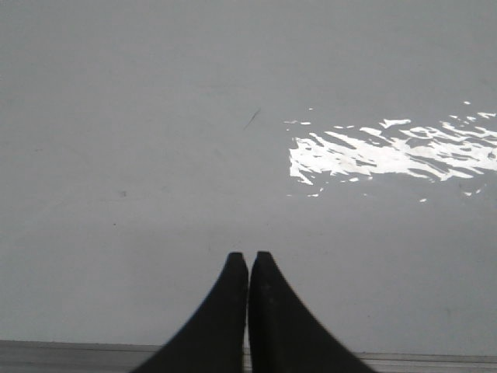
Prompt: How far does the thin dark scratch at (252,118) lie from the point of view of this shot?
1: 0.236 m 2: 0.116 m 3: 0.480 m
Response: 1

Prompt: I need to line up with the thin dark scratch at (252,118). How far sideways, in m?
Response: right: 0.005 m

